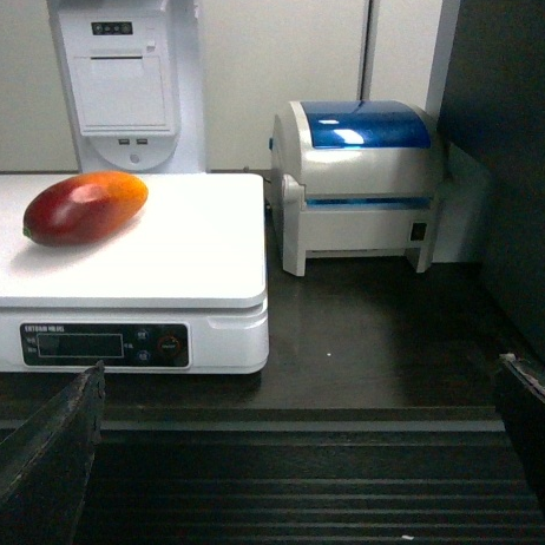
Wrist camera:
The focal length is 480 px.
Q1. For a two-finger grasp, how wide is the mango at pixel <81, 209>? Measure in inches. Tell me briefly.
A1. The mango at pixel <81, 209> is roughly 2.4 inches across.

Q2. Length of the mango at pixel <81, 209> (longest side)? Measure in inches. Tell me briefly.
A2. In real life, the mango at pixel <81, 209> is about 4.2 inches long.

